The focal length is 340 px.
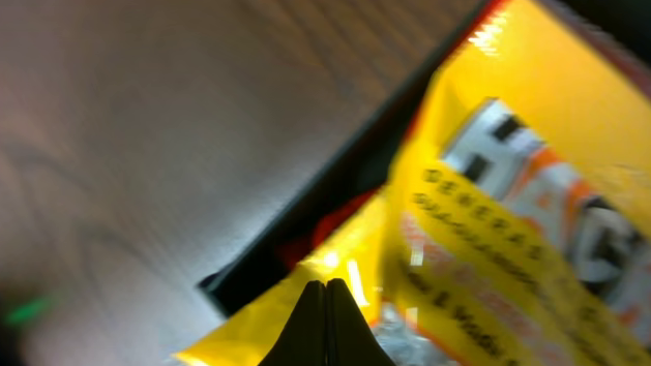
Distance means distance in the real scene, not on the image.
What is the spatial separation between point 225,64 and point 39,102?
0.574ft

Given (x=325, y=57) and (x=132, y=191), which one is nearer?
(x=325, y=57)

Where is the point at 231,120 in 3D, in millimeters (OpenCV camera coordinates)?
(-61, -41, 218)

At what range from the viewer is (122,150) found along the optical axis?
0.808ft

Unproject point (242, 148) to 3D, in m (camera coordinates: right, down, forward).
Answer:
(-0.054, -0.022, 0.217)

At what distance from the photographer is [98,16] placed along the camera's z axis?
241 millimetres

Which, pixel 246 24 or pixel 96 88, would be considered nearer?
pixel 246 24

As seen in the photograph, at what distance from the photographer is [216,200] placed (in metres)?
0.227

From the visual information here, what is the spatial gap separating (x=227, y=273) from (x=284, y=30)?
14.6 cm

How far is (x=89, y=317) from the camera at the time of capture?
0.898 ft

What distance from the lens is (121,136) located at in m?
0.245

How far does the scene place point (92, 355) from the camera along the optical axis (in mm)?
277

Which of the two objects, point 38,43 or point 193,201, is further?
point 38,43

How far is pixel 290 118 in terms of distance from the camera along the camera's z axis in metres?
0.206

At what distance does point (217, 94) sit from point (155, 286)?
0.496 ft

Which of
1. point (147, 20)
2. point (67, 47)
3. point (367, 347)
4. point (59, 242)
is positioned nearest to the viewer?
point (367, 347)

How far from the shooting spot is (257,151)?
215 millimetres

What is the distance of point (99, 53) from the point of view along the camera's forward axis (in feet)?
0.800

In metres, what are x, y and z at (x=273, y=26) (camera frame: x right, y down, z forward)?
(-0.032, -0.096, 0.203)

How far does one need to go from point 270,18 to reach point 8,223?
0.972 ft

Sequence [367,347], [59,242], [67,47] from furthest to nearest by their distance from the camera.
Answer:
1. [59,242]
2. [67,47]
3. [367,347]

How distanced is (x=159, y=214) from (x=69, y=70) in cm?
13.4

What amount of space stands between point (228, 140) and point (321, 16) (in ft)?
0.315
